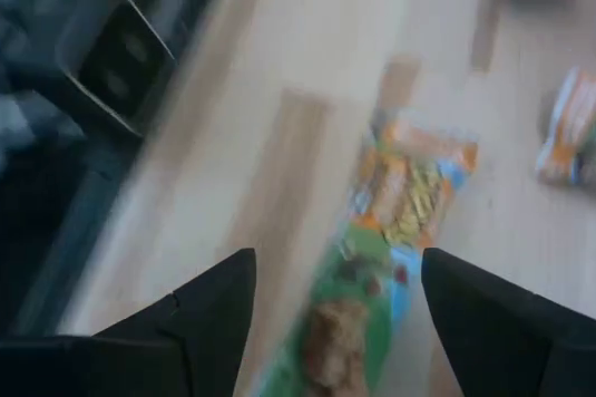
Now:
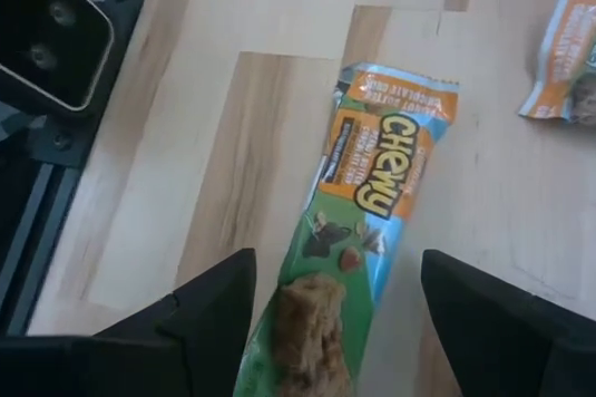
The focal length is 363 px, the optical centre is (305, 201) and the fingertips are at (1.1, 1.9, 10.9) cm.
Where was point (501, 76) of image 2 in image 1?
[517, 133]
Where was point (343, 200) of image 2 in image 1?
[373, 233]
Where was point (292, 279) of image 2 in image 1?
[321, 300]
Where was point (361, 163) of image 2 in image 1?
[390, 200]
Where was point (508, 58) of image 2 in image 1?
[524, 118]
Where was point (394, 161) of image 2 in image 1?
[419, 204]
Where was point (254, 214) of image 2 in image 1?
[287, 239]
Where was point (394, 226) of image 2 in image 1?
[416, 262]
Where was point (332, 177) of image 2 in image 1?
[363, 212]
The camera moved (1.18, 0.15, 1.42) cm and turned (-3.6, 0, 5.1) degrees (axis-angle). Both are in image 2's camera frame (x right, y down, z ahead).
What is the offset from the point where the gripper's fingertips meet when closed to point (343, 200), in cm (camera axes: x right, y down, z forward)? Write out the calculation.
Match in image 1: (373, 233)
Lens distortion: small
Without the rotation = (373, 233) rotated by (3.6, 0, -5.1) degrees = (374, 204)
Disparity in x = 374 − 343 = 31 px
Pixels from centre = 374 − 305 = 69 px
Depth = (focal length × move right − pixels from centre × move ahead) / disparity = (363 × 1.18 − 69 × 1.42) / 31 = (428.34 − 97.98) / 31 = 330.36 / 31 = 10.7 cm
Right of the camera = (x − centre x) × depth / focal length = (343 − 305) × 10.7 / 363 = 1.1 cm
Down from the camera = (y − centre y) × depth / focal length = (200 − 201) × 10.7 / 363 = 0.0 cm
From the fingertips = (right, down, depth) − fingertips = (1.1, 0.0, 10.7) − (1.1, 1.9, 10.9) = (0.0, -1.9, -0.2) cm
Between the fingers? no
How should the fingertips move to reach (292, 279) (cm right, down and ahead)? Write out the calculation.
Match in image 1: (321, 300)
Lens distortion: small
Without the rotation = (321, 300) rotated by (3.6, 0, -5.1) degrees = (328, 274)
Disparity in x = 328 − 292 = 36 px
Pixels from centre = 328 − 305 = 23 px
Depth = (focal length × move right − pixels from centre × move ahead) / disparity = (363 × 1.18 − 23 × 1.42) / 36 = (428.34 − 32.66) / 36 = 395.68 / 36 = 11.0 cm
Right of the camera = (x − centre x) × depth / focal length = (292 − 305) × 11.0 / 363 = -0.4 cm
Down from the camera = (y − centre y) × depth / focal length = (279 − 201) × 11.0 / 363 = 2.4 cm
From the fingertips = (right, down, depth) − fingertips = (-0.4, 2.4, 11.0) − (1.1, 1.9, 10.9) = (-1.5, 0.5, 0.1) cm
Between the fingers? yes
